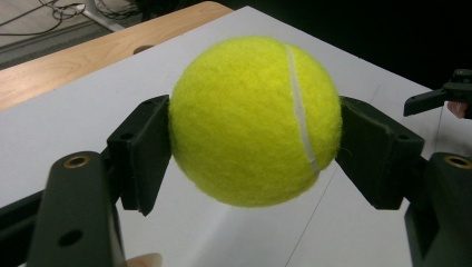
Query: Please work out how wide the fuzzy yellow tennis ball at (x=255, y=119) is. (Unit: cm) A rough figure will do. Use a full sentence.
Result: Side to side, the width of the fuzzy yellow tennis ball at (x=255, y=119) is about 7 cm.
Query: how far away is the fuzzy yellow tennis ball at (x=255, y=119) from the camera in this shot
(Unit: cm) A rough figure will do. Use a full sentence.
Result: The distance between the lens and the fuzzy yellow tennis ball at (x=255, y=119) is 8 cm.
